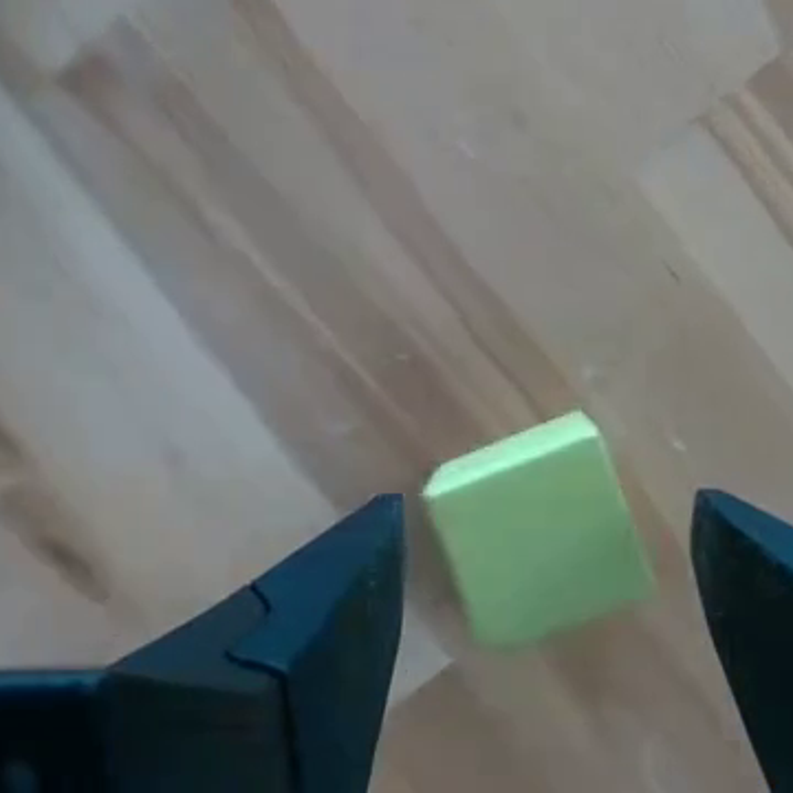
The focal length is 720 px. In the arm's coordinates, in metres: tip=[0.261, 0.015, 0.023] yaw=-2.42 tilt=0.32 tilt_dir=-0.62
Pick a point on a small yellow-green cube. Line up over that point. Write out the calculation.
Small yellow-green cube: pixel (531, 531)
Spot straight below the gripper: (555, 512)
Error right in the image ≈ -0.004 m
Error up in the image ≈ -0.003 m
Image right, in the arm's axes = (cos(yaw), sin(yaw)) = (cos(-2.42), sin(-2.42)) = (-0.751, -0.661)
Image up, in the arm's axes = (-sin(yaw), cos(yaw)) = (0.661, -0.751)
Move = error right × image right + error up × image up = -0.004 × (-0.751, -0.661) + (-0.003) × (0.661, -0.751) = (0.001, 0.005) m
New position = tip + move = (0.261, 0.015) + (0.001, 0.005) = (0.262, 0.020) m
Length of the move = √(0.001² + 0.005²) = 0.005 m
Lined up already (within 0.02 m)? 0.005 < 0.02, so yes
